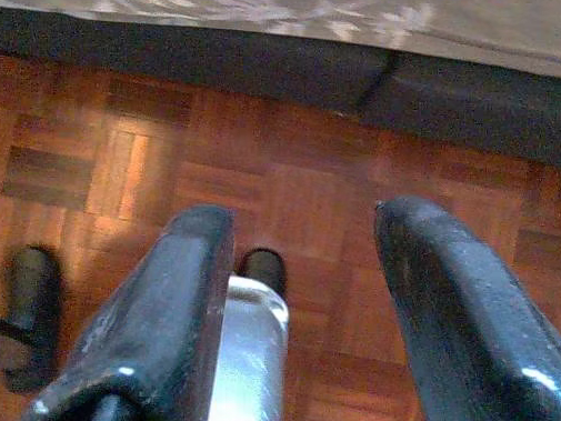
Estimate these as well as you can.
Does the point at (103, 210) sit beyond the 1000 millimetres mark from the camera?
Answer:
No
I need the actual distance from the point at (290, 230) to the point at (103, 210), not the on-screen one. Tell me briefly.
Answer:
287 millimetres or so.
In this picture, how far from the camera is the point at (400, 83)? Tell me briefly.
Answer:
It's about 456 millimetres away.
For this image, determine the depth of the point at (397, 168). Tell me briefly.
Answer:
Roughly 678 millimetres.
